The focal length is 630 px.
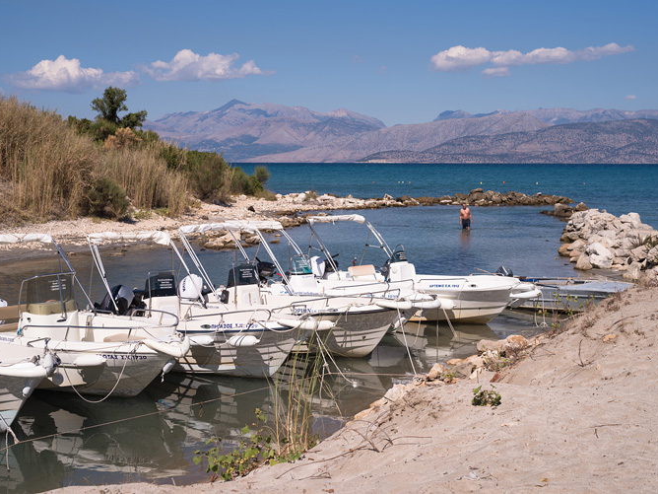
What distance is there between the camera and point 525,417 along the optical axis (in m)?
6.55

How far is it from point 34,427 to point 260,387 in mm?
3971

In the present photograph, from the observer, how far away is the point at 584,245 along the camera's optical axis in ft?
91.4

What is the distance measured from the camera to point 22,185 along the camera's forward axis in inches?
1041

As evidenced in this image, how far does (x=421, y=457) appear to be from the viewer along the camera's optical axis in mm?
6122

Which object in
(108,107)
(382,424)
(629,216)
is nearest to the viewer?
(382,424)

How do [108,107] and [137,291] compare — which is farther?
[108,107]

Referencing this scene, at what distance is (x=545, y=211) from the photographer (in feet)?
166

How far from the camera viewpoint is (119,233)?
1341cm

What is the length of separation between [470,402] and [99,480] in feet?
16.1

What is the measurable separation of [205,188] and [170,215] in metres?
8.34

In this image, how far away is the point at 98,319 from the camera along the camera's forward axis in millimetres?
12163

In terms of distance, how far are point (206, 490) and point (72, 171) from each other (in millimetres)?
24889

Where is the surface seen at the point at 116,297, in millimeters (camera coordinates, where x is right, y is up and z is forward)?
(-4511, -1068, 13373)

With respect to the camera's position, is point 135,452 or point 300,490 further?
point 135,452

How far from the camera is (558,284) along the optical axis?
62.6ft

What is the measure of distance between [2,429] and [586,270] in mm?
20648

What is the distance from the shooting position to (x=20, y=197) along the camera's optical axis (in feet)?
86.2

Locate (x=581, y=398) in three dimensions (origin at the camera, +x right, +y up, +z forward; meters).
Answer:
(2.78, -1.67, 7.04)

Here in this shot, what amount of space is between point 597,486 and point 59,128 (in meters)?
30.0

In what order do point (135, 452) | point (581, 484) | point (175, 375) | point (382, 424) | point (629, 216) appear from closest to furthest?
point (581, 484)
point (382, 424)
point (135, 452)
point (175, 375)
point (629, 216)

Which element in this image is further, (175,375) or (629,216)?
(629,216)

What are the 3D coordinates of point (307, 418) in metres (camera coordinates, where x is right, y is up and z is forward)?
(-0.27, -2.20, 8.12)
